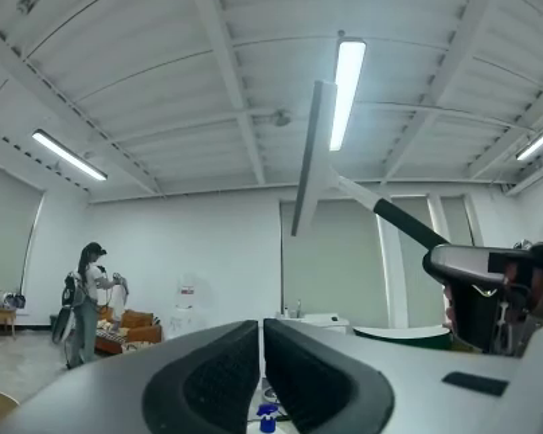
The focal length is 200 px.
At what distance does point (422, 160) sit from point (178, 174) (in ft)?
12.260

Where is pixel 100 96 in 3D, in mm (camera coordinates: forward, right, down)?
(1428, -1667, -1209)

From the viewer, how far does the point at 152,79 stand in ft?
4.639

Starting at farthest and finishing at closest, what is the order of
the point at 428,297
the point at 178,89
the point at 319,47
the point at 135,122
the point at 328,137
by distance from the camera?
1. the point at 428,297
2. the point at 135,122
3. the point at 178,89
4. the point at 319,47
5. the point at 328,137

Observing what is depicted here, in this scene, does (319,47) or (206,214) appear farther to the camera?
(206,214)

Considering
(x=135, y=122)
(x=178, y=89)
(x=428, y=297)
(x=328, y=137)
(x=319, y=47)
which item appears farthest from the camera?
(x=428, y=297)

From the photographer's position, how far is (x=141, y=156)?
2436 mm

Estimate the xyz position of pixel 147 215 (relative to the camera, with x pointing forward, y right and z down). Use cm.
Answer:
(314.3, -214.5, -2.3)

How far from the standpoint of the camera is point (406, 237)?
2.797m

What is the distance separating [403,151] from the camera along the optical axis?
7.233ft

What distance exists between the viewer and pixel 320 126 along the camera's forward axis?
0.224m

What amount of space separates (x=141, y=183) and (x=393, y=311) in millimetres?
4063

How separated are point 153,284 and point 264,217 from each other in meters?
2.016

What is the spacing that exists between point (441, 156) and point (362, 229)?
1650mm

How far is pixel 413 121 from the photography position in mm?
1899

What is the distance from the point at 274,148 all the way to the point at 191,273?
6.542ft

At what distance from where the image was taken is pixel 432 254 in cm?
18.6

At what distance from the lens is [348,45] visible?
0.984 metres

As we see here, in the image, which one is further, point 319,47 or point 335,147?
point 335,147

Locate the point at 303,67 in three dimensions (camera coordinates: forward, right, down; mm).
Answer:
(1447, 276, -1226)

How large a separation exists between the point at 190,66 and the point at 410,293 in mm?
3725

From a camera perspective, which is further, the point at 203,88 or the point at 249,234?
the point at 249,234

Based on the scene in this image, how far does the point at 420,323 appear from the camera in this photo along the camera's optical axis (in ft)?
7.851
